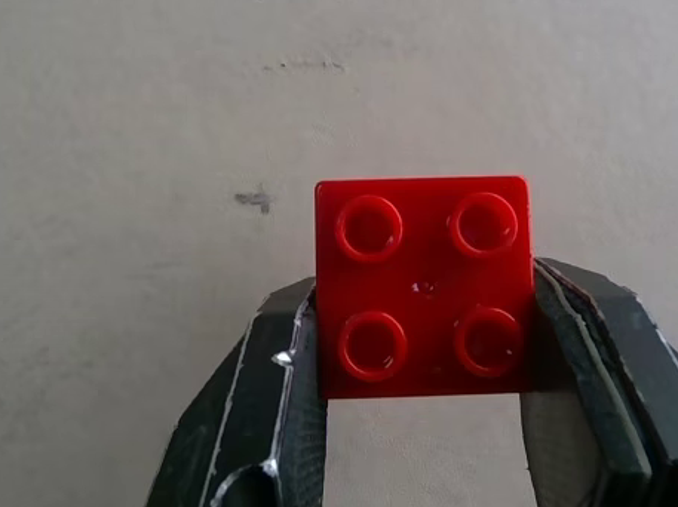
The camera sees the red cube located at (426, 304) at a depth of 8.2 centimetres.
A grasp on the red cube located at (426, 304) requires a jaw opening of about 3.0 centimetres.
